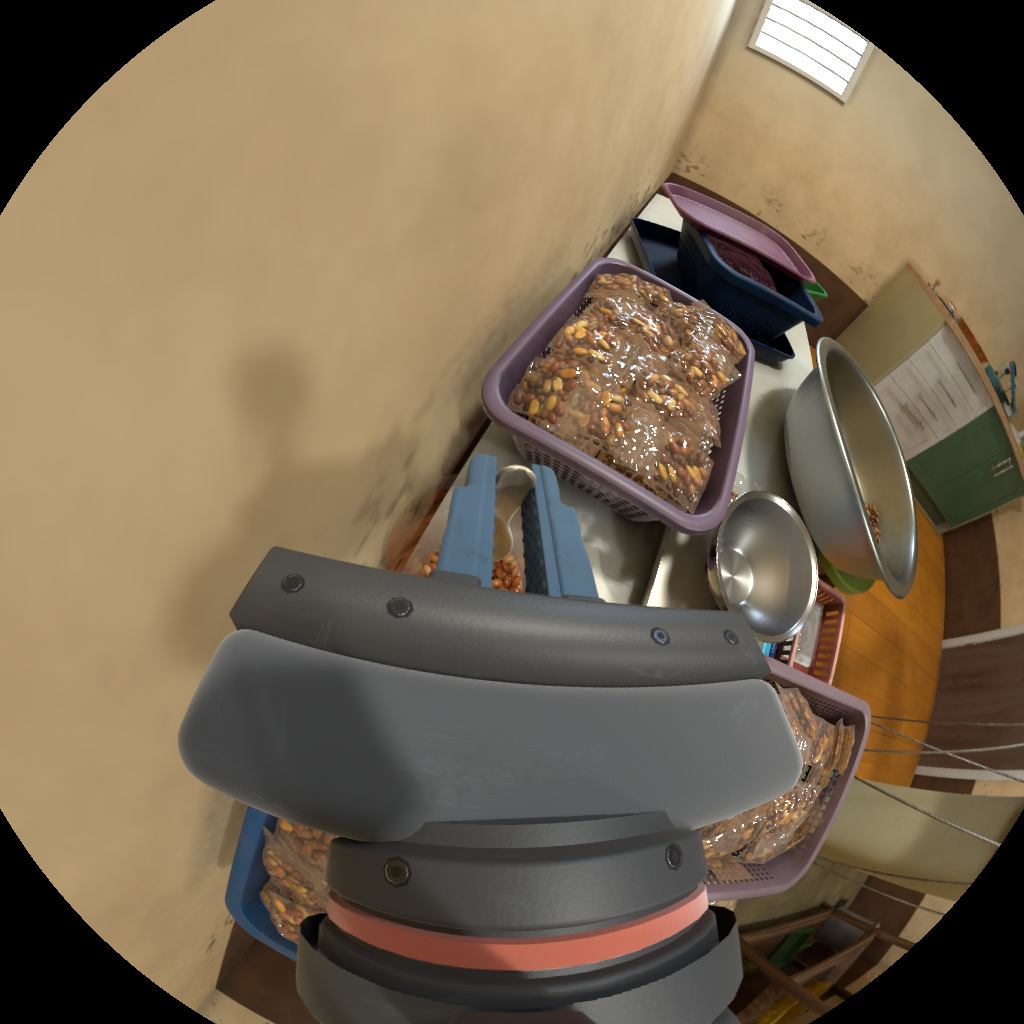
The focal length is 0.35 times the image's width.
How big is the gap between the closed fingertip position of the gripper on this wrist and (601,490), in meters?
0.22

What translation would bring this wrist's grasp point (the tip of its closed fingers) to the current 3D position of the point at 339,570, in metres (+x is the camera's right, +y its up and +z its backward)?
(-0.031, -0.025, 0.091)

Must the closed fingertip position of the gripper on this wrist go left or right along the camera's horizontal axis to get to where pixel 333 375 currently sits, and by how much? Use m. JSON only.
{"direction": "left", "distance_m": 0.086}

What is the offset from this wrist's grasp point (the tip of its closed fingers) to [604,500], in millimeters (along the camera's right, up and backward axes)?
(100, -1, -222)

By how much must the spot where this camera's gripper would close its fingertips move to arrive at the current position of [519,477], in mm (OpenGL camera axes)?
(4, -1, 22)

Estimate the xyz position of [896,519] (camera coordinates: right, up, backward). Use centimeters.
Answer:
(72.9, -1.4, -39.1)

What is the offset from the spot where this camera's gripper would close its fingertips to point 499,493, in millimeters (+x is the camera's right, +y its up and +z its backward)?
(-4, -6, 3)

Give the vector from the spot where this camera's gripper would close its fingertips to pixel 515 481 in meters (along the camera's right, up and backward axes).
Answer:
(0.003, -0.002, 0.017)

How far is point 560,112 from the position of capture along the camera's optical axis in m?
0.15

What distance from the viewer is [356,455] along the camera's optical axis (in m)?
0.21

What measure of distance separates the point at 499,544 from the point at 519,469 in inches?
5.66

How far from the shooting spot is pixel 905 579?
299 mm

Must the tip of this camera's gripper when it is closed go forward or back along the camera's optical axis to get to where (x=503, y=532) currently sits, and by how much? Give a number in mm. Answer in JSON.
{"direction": "forward", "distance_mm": 91}

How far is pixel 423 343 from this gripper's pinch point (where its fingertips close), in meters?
0.13

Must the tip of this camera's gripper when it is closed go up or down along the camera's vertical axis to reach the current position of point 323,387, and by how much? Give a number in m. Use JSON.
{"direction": "up", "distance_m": 0.046}

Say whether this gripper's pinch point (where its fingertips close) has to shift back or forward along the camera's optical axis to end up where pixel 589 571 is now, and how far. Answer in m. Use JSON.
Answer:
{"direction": "back", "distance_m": 0.055}

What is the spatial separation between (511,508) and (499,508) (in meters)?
0.01

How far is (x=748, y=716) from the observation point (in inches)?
1.94

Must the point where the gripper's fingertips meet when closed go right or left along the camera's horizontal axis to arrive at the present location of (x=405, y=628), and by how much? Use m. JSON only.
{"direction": "left", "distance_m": 0.016}
